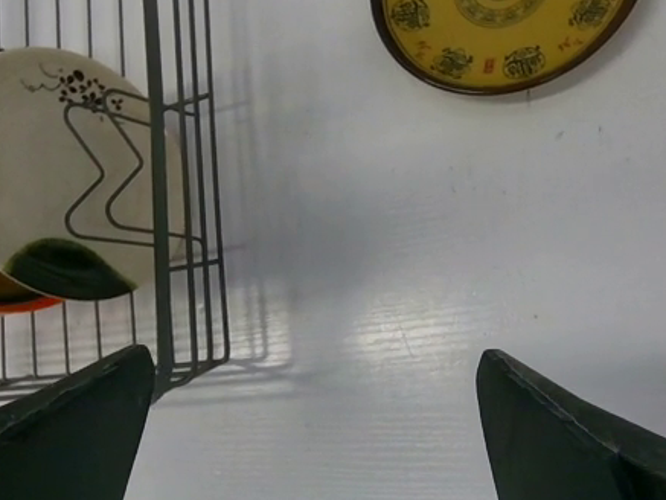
Would the yellow patterned plate near (x=485, y=8) mostly fit inside a crop of the image's left half?
Answer:
no
If the cream blotched plate near (x=32, y=194) must end up exactly halfway across the photo, which way does it travel, right or left?
Answer:
right
